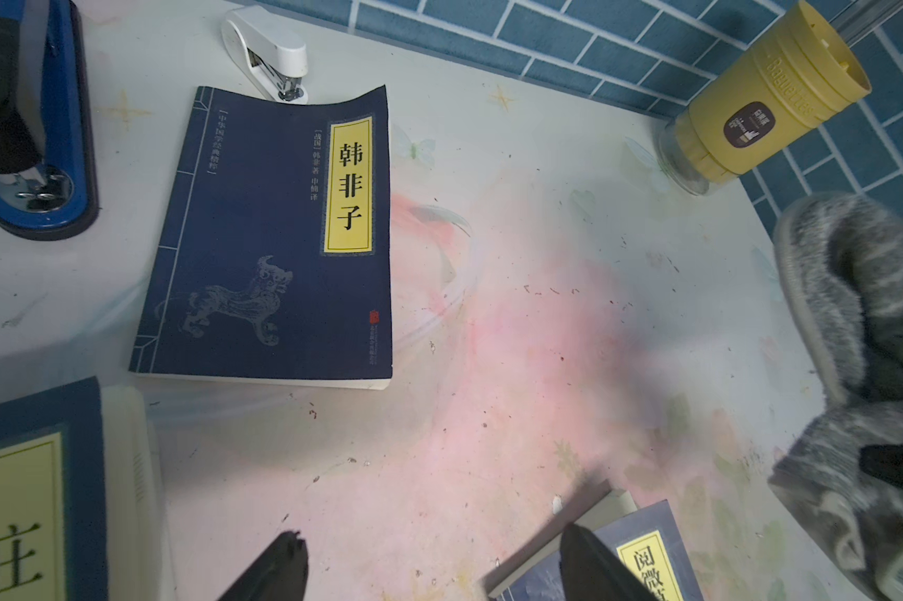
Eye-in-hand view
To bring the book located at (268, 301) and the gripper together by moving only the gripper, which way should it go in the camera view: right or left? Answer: left
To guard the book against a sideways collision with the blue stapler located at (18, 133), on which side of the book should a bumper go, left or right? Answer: left
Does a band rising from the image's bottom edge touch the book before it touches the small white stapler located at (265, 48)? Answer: yes
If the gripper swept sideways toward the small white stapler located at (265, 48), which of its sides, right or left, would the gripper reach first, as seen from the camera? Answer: right
